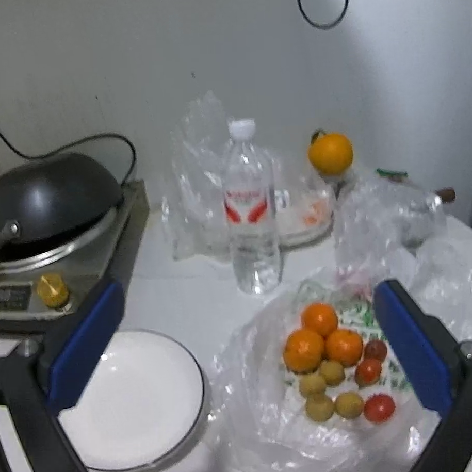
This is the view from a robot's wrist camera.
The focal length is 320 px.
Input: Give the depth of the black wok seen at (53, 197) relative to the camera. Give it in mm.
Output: 442 millimetres.
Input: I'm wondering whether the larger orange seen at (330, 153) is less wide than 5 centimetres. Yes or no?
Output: No.
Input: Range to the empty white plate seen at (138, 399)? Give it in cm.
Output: 25.6 centimetres.
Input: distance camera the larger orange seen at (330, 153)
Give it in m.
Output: 0.628 metres.
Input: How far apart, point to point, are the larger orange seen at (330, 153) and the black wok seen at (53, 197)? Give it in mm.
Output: 524 millimetres.
